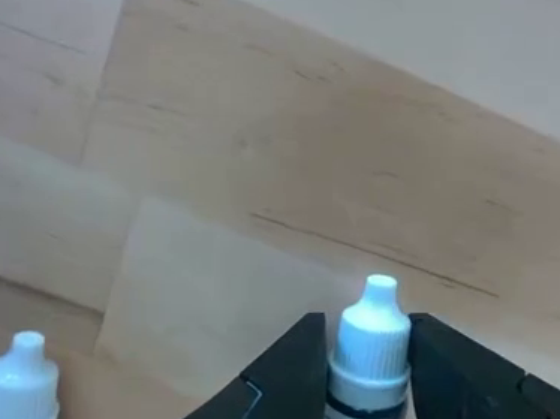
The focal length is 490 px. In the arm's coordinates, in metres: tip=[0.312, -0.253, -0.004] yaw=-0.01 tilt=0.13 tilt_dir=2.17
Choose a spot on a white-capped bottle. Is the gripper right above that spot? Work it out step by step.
White-capped bottle: at (367, 394)
Going straight down, the gripper lands at: (376, 339)
Offset right in the image ~ -0.002 m
Offset up in the image ~ -0.004 m
Image right, in the arm's axes = (cos(yaw), sin(yaw)) = (cos(-0.01), sin(-0.01)) = (1.000, -0.010)
Image up, in the arm's axes = (-sin(yaw), cos(yaw)) = (0.010, 1.000)
Move = offset right * image right + offset up * image up = -0.002 * (1.000, -0.010) + (-0.004) * (0.010, 1.000) = (-0.002, -0.004) m
Target = tip + move = (0.312, -0.253) + (-0.002, -0.004) = (0.310, -0.257) m
Length of the move = sqrt((-0.002)**2 + (-0.004)**2) = 0.004 m
Lined up (within 0.02 m)? 0.004 < 0.02, so yes
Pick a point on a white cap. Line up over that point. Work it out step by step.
White cap: at (14, 407)
Going straight down, the gripper lands at: (376, 339)
Offset right in the image ~ -0.078 m
Offset up in the image ~ -0.014 m
Image right, in the arm's axes = (cos(yaw), sin(yaw)) = (cos(-0.01), sin(-0.01)) = (1.000, -0.010)
Image up, in the arm's axes = (-sin(yaw), cos(yaw)) = (0.010, 1.000)
Move = offset right * image right + offset up * image up = -0.078 * (1.000, -0.010) + (-0.014) * (0.010, 1.000) = (-0.078, -0.013) m
Target = tip + move = (0.312, -0.253) + (-0.078, -0.013) = (0.234, -0.266) m
Length of the move = sqrt((-0.078)**2 + (-0.013)**2) = 0.079 m
Already lined up (within 0.02 m)? 0.079 >= 0.02, so no
